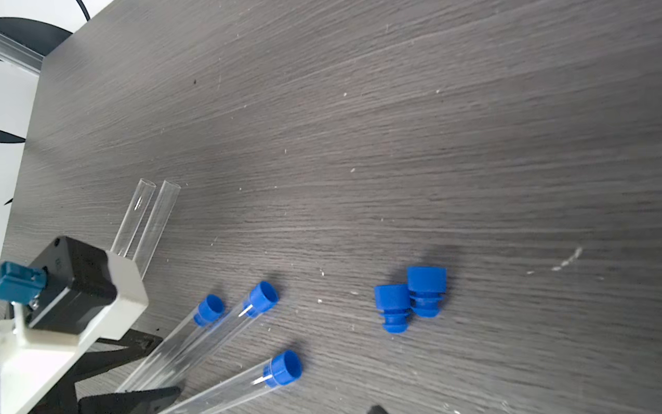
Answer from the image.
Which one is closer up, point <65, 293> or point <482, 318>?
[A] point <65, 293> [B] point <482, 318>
[A] point <65, 293>
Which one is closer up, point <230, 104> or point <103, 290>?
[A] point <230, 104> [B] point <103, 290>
[B] point <103, 290>
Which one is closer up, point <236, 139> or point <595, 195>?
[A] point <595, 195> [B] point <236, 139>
[A] point <595, 195>
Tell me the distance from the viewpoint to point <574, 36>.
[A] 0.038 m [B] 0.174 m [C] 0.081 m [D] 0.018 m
[B] 0.174 m
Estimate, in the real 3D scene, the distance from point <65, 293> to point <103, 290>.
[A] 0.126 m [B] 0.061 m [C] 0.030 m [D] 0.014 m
[D] 0.014 m
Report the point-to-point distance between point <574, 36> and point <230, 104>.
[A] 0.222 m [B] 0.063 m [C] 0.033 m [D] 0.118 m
[A] 0.222 m
